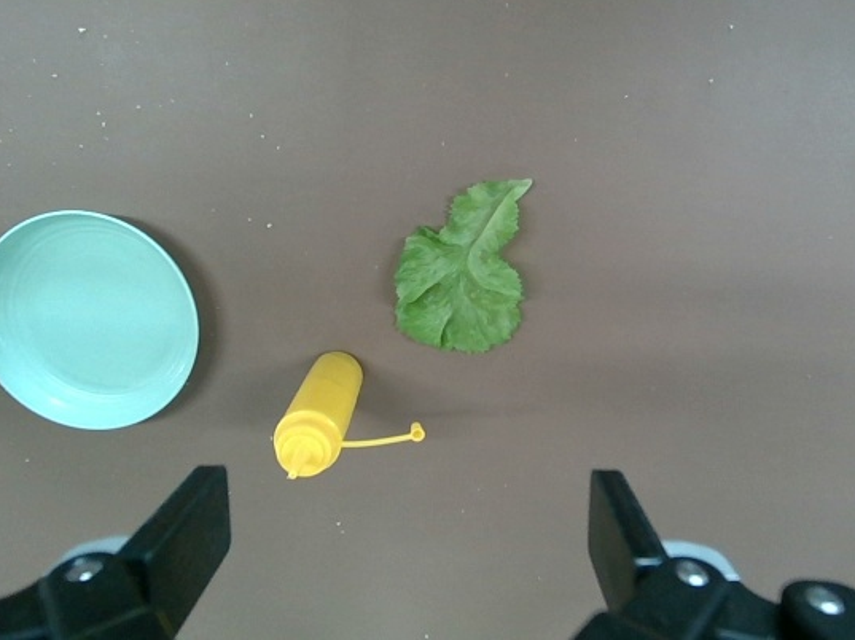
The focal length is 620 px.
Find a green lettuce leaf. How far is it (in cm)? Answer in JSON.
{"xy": [462, 273], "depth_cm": 54.1}
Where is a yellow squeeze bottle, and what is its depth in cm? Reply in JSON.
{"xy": [320, 414], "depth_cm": 43.4}
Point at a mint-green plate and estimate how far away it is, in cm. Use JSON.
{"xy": [83, 317], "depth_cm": 55.5}
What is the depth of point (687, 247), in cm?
54.6
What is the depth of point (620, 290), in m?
0.553
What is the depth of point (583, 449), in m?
0.582
